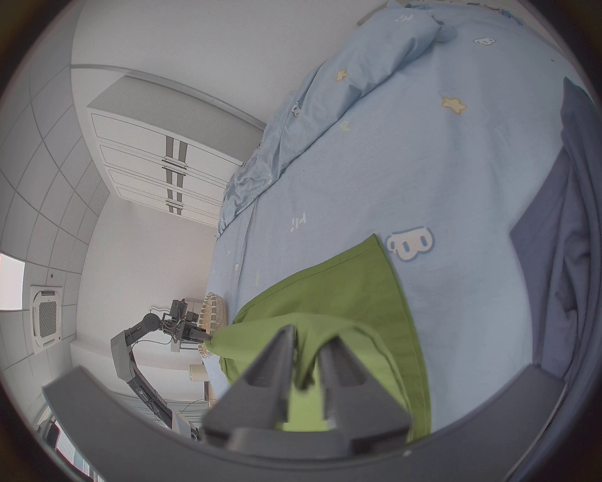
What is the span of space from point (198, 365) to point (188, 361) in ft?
1.105

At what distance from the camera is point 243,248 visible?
23.90 inches

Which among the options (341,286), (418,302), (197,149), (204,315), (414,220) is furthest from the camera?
(197,149)

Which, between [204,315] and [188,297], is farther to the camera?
[188,297]

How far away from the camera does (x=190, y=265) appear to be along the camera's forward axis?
8.941ft

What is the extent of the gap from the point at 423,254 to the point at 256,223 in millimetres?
506

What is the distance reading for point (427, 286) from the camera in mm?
131

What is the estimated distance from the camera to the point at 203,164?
1174 mm

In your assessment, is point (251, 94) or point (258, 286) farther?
point (251, 94)

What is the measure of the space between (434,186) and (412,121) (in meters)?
0.120

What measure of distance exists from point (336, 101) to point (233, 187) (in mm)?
762

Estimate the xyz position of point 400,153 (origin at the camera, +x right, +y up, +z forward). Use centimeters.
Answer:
(14.0, 12.3, 18.8)

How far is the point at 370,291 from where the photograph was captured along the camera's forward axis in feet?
0.577

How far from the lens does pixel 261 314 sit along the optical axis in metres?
0.327

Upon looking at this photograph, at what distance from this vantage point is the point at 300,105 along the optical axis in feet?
1.317

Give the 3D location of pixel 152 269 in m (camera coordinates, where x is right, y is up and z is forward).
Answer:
(-2.763, -0.518, 2.380)

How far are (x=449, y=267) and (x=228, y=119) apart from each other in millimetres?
1719

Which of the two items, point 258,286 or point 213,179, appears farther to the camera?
point 213,179

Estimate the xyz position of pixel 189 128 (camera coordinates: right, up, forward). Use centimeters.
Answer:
(-84.4, 86.3, 93.3)

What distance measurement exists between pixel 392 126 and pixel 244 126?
59.66 inches

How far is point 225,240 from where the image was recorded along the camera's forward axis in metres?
0.993

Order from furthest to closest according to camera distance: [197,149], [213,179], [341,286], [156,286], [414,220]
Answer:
[156,286] > [213,179] > [197,149] > [341,286] > [414,220]

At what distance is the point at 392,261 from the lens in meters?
0.169
